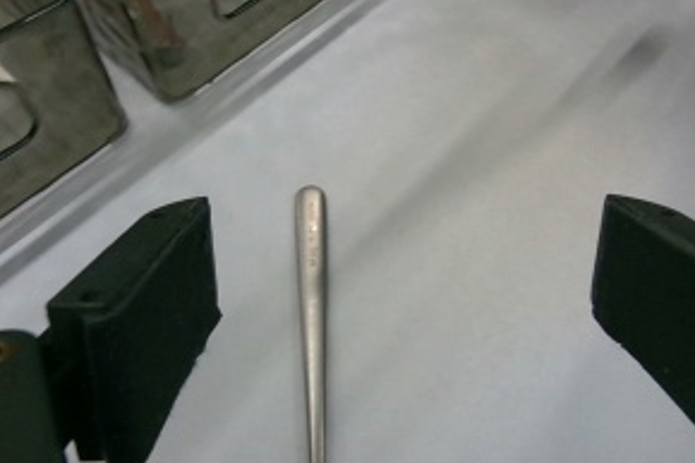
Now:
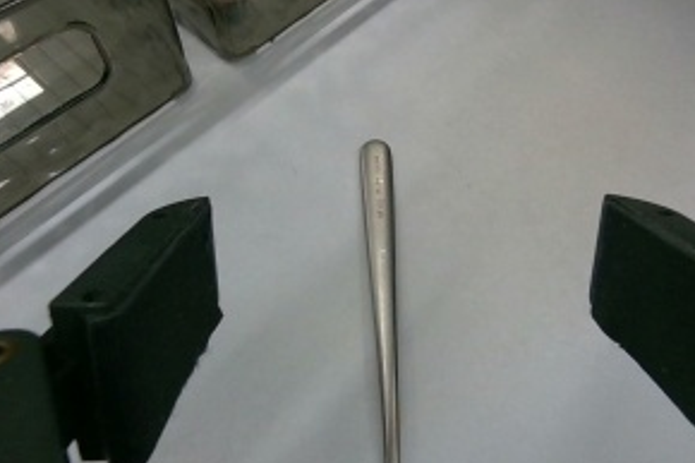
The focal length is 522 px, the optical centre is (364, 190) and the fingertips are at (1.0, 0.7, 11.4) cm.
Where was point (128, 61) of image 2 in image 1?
[59, 112]
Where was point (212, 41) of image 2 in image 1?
[149, 84]
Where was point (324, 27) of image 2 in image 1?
[263, 68]
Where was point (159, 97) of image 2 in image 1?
[95, 141]
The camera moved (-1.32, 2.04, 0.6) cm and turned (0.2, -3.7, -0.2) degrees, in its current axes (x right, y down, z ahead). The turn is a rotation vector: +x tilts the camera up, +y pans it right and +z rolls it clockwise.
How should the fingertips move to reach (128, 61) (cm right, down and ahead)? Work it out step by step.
In image 1: (59, 112)
Lens distortion: small
Without the rotation = (59, 112) rotated by (-0.2, 3.7, 0.2) degrees = (103, 116)
Shift in y = 116 − 61 = 55 px
Pixels from centre = 116 − 190 = -74 px
Depth = (focal length × move down − pixels from centre × move ahead) / shift = (522 × 2.04 − (-74) × 0.6) / 55 = (1064.88 − (-44.4)) / 55 = 1109.28 / 55 = 20.2 cm
Right of the camera = (x − centre x) × depth / focal length = (128 − 364) × 20.2 / 522 = -9.1 cm
Down from the camera = (y − centre y) × depth / focal length = (61 − 190) × 20.2 / 522 = -5.0 cm
Offset = (right, down, depth) − fingertips = (-9.1, -5.0, 20.2) − (1.0, 0.7, 11.4) = (-10.1, -5.7, 8.8) cm
Between the fingers? no
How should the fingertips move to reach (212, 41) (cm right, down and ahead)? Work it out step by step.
In image 1: (149, 84)
Lens distortion: small
Without the rotation = (149, 84) rotated by (-0.2, 3.7, 0.2) degrees = (188, 88)
Shift in y = 88 − 41 = 47 px
Pixels from centre = 88 − 190 = -102 px
Depth = (focal length × move down − pixels from centre × move ahead) / shift = (522 × 2.04 − (-102) × 0.6) / 47 = (1064.88 − (-61.2)) / 47 = 1126.08 / 47 = 24.0 cm
Right of the camera = (x − centre x) × depth / focal length = (212 − 364) × 24.0 / 522 = -7.0 cm
Down from the camera = (y − centre y) × depth / focal length = (41 − 190) × 24.0 / 522 = -6.9 cm
Offset = (right, down, depth) − fingertips = (-7.0, -6.9, 24.0) − (1.0, 0.7, 11.4) = (-8.0, -7.6, 12.6) cm
Between the fingers? no
